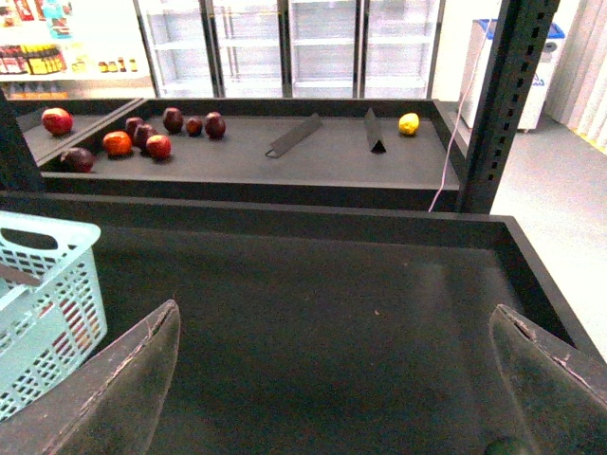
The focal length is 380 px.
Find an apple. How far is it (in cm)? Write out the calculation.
Location: (58, 120)
Edge pixels: (57, 108), (57, 136)
Apparent size = 136 − 108 = 28 px
Actual size ≈ 10.4 cm
Depth = focal length × actual size ÷ apparent size = 380 × 10.4 ÷ 28 = 141.1 cm
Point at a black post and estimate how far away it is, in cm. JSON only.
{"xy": [524, 24], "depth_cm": 57.5}
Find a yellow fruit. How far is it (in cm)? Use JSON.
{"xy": [410, 120], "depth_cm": 129.4}
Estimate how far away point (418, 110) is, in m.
1.45
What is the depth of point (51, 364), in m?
0.50
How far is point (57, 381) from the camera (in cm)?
49.5
